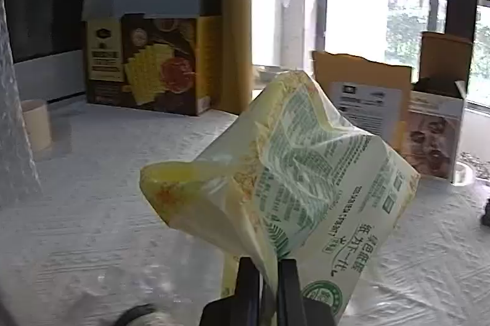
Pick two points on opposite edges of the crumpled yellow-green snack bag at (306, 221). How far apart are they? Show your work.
True span: about 7.6 cm
Edges: (213, 140), (364, 271)
Apparent span = sqrt((364 - 213)^2 + (271 - 140)^2) = 200 px
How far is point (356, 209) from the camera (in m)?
0.137
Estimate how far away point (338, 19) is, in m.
2.376
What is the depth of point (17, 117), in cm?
19.6
